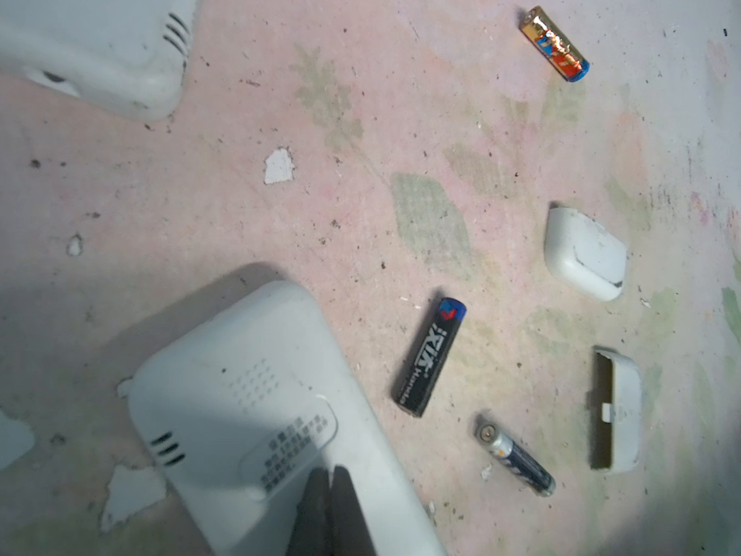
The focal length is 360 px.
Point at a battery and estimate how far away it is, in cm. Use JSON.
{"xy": [537, 26], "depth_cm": 17.2}
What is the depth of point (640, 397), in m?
0.20
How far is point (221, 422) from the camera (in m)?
0.09
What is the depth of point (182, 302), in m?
0.10
